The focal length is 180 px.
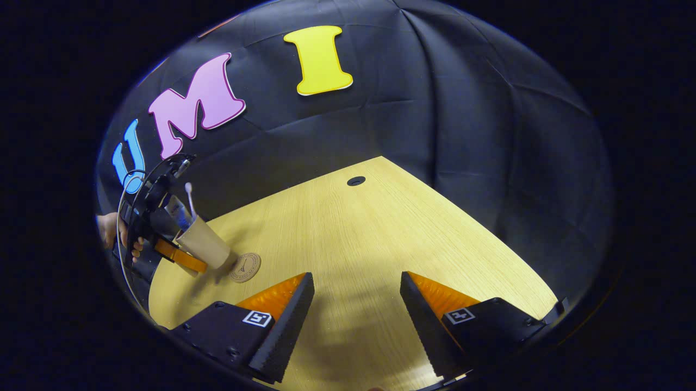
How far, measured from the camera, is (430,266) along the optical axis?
19.9 centimetres

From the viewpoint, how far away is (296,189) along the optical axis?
55.5 cm

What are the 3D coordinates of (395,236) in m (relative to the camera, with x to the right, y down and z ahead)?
(0.075, 0.066, 0.270)

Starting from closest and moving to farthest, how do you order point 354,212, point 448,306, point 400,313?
point 448,306 → point 400,313 → point 354,212

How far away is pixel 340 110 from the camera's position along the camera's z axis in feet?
1.535

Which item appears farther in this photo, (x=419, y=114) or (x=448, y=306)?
(x=419, y=114)

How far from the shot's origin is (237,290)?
0.234m

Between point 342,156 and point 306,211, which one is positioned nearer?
point 306,211

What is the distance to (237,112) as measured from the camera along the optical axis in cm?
36.0

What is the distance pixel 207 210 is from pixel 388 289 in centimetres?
69.5

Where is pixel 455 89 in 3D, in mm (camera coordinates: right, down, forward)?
(345, -410, 373)

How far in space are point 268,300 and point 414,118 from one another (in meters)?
0.643

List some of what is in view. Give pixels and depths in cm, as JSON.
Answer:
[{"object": "wooden table", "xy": [354, 245], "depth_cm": 28.0}, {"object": "round coaster", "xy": [244, 266], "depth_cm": 28.8}]

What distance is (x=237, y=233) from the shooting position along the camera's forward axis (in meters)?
0.409

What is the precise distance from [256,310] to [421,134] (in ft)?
2.151

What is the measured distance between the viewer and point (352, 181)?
493 millimetres

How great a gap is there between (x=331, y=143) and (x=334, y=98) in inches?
6.59

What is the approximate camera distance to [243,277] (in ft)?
0.864
